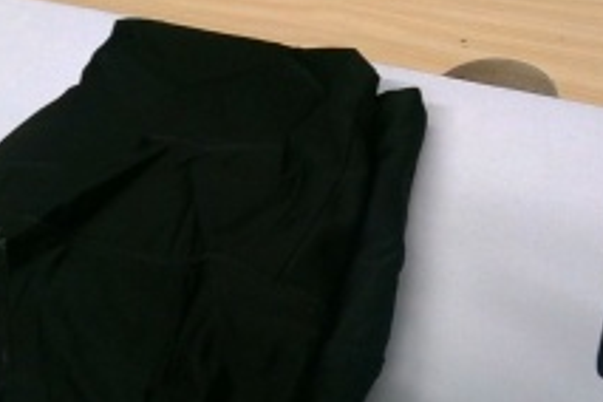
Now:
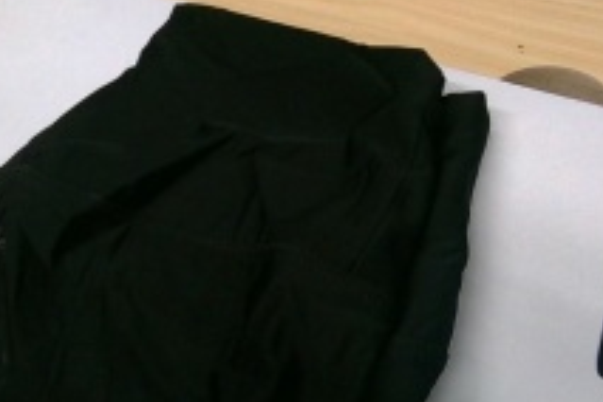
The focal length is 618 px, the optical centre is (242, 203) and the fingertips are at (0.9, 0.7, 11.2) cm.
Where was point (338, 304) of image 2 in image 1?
[268, 313]
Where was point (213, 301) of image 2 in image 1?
[149, 317]
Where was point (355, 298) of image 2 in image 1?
[286, 306]
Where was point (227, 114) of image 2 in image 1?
[166, 127]
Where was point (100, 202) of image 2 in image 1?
[36, 224]
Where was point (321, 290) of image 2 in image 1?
[251, 299]
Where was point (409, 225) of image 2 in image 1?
[342, 227]
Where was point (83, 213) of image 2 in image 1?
[18, 236]
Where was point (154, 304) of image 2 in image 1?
[90, 324]
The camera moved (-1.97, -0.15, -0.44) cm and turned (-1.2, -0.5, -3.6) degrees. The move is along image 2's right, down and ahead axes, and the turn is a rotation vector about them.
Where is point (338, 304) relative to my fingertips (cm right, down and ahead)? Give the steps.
In image 1: (268, 313)
Lens distortion: small
With the camera's turn undone = (268, 313) rotated by (1.2, 0.5, 3.6) degrees = (267, 301)
Parallax in x = 267 - 338 = -71 px
Pixels from centre = 267 - 242 = 25 px
Depth = (focal length * move right - pixels from centre * move ahead) / parallax = (618 * (-1.97) - 25 * (-0.44)) / (-71) = (-1217.46 - (-11)) / (-71) = -1206.46 / (-71) = 17.0 cm
Right of the camera = (x - centre x) * depth / focal length = (338 - 242) * 17.0 / 618 = 2.6 cm
Down from the camera = (y - centre y) * depth / focal length = (304 - 203) * 17.0 / 618 = 2.8 cm
Offset = (right, down, depth) - fingertips = (2.6, 2.8, 17.0) - (0.9, 0.7, 11.2) = (1.7, 2.1, 5.8) cm
Would closing now pinch that exact spot? no
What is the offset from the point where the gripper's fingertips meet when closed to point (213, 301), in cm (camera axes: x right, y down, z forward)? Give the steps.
In image 1: (149, 317)
Lens distortion: small
With the camera's turn undone = (149, 317) rotated by (1.2, 0.5, 3.6) degrees = (148, 298)
Parallax in x = 148 - 213 = -65 px
Pixels from centre = 148 - 242 = -94 px
Depth = (focal length * move right - pixels from centre * move ahead) / parallax = (618 * (-1.97) - (-94) * (-0.44)) / (-65) = (-1217.46 - 41.36) / (-65) = -1258.82 / (-65) = 19.4 cm
Right of the camera = (x - centre x) * depth / focal length = (213 - 242) * 19.4 / 618 = -0.9 cm
Down from the camera = (y - centre y) * depth / focal length = (301 - 203) * 19.4 / 618 = 3.1 cm
Offset = (right, down, depth) - fingertips = (-0.9, 3.1, 19.4) - (0.9, 0.7, 11.2) = (-1.8, 2.4, 8.2) cm
Would closing now pinch that exact spot? no
